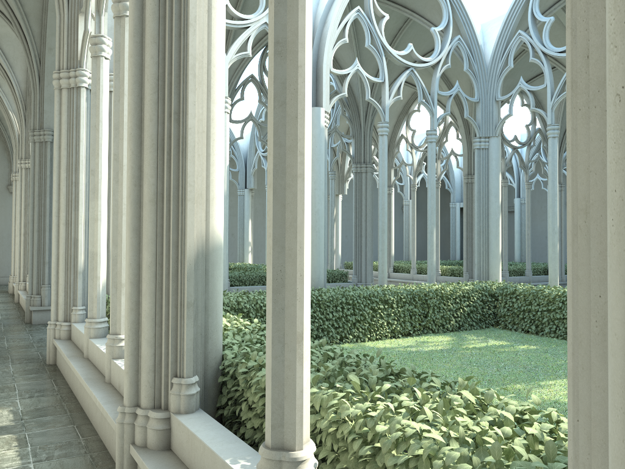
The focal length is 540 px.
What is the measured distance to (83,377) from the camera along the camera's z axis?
17.2 feet

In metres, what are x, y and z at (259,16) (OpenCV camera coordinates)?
(-0.90, -3.65, 9.09)

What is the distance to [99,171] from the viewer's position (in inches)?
244

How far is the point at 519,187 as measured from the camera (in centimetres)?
2695

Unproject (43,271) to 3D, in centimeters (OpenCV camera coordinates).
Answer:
(-563, 77, 1134)

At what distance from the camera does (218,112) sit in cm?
380

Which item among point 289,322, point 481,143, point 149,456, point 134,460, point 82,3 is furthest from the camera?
point 481,143

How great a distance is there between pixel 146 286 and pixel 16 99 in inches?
574

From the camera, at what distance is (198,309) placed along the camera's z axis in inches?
140

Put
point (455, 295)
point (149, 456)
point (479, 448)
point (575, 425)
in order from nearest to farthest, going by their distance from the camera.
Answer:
1. point (575, 425)
2. point (479, 448)
3. point (149, 456)
4. point (455, 295)

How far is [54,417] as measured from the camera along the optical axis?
5.16 m

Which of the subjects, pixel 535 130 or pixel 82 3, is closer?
pixel 82 3

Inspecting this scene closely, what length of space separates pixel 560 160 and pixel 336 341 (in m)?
15.8

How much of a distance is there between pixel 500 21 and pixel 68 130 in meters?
10.5

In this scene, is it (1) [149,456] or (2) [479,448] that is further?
(1) [149,456]

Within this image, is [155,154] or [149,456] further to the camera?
[155,154]

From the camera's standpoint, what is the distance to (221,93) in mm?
3841

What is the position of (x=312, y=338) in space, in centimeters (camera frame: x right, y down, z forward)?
(0, 162, 841)

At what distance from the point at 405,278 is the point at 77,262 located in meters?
15.4

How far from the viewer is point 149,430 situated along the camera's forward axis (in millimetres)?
3432

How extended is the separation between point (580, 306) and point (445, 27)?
1162 cm

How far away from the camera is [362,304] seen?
898 centimetres

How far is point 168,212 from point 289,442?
1.83m
